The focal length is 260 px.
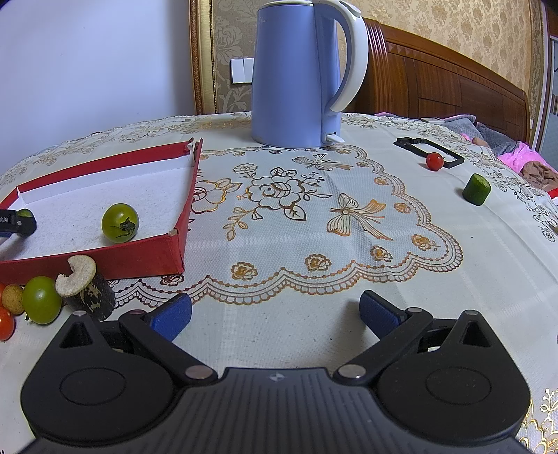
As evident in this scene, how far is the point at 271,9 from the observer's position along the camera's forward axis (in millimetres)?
264

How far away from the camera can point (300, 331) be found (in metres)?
0.14

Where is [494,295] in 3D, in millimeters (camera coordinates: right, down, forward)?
(171, 49, 146)

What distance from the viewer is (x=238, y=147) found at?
0.38 meters

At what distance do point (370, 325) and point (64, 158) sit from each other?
634 millimetres

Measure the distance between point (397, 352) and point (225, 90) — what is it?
0.90m

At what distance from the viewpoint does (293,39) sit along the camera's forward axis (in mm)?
281

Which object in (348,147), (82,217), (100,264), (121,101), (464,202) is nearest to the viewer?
(100,264)

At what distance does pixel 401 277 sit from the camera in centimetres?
16.9

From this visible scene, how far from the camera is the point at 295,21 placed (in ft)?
0.87

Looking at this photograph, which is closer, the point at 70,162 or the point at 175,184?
the point at 175,184

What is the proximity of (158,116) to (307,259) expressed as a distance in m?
0.90

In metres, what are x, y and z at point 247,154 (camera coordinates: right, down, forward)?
(-0.038, -0.110, 0.354)

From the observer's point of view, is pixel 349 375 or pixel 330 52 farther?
pixel 330 52

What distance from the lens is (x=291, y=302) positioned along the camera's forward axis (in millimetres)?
157

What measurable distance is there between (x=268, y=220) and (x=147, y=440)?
0.20 metres

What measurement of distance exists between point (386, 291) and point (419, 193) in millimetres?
162

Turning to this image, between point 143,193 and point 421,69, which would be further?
point 421,69

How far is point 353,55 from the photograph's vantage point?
0.26 m

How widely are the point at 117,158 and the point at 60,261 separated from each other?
0.19 m

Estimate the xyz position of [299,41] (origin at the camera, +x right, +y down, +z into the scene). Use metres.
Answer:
(0.033, -0.256, 0.282)

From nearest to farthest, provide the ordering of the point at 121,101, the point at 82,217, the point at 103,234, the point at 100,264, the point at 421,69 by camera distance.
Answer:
the point at 100,264 → the point at 103,234 → the point at 82,217 → the point at 121,101 → the point at 421,69

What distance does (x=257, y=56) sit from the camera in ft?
1.07
